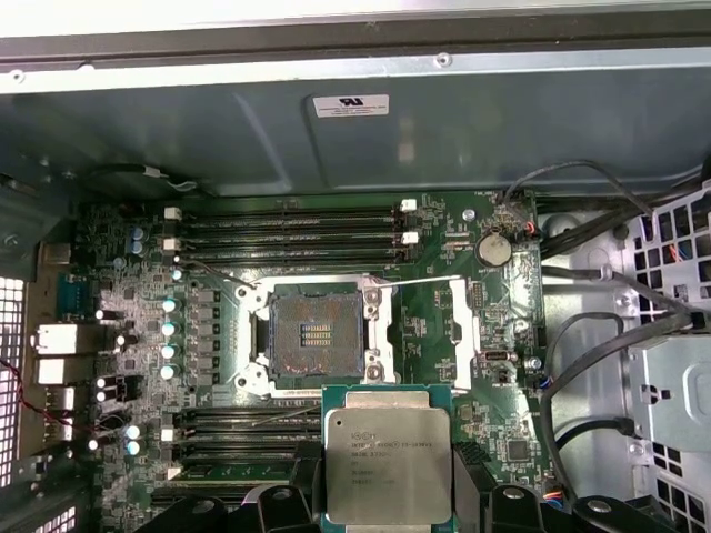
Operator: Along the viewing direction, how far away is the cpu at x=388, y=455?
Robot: 140 millimeters.
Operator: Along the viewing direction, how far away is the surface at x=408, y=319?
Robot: 277 millimeters.
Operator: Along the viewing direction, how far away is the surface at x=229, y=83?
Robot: 141 millimeters.
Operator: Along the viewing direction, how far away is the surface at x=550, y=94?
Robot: 161 millimeters.
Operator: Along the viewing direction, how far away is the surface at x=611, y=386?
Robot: 281 millimeters.
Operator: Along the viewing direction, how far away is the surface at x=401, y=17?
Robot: 139 millimeters.
